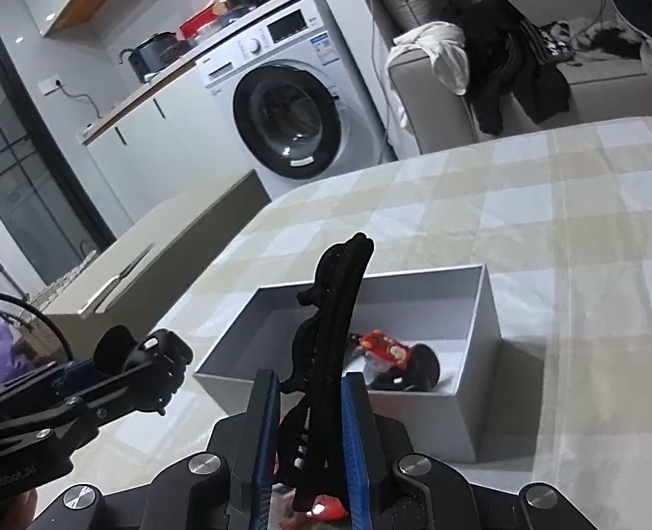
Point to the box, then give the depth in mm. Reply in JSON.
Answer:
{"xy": [482, 340], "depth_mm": 215}

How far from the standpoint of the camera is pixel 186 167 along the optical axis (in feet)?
6.583

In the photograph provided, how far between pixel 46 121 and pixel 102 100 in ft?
1.438

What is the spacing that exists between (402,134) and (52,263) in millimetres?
2020

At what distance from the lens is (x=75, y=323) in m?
0.617

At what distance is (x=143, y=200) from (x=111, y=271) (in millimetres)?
1819

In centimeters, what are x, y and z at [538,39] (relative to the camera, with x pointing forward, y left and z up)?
(106.2, -68.2, 72.1)

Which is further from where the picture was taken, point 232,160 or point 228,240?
point 232,160

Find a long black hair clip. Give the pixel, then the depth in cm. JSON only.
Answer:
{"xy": [330, 340], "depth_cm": 12.9}

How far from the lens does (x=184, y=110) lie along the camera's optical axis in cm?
178.3

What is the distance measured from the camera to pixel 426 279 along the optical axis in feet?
0.863

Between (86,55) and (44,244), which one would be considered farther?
(86,55)

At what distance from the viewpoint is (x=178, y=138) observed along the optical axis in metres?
1.905

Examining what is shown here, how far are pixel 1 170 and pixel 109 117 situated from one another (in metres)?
0.710

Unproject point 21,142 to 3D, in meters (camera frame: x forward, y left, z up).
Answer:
(1.864, 1.752, 0.725)

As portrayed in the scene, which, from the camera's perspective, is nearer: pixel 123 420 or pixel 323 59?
pixel 123 420

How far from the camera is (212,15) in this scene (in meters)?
1.791

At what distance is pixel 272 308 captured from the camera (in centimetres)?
34.4

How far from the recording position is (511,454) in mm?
194
